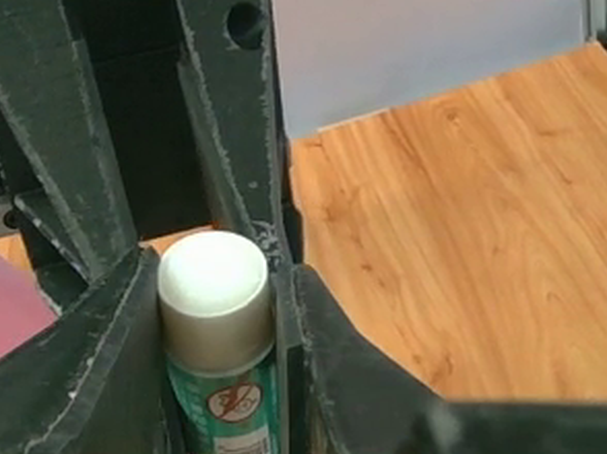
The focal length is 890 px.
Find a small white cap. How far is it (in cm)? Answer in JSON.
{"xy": [211, 265], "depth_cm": 13.5}
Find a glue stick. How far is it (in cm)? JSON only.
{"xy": [217, 331], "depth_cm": 13.1}
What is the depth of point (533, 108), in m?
0.776
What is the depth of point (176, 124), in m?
0.198
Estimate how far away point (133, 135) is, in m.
0.198
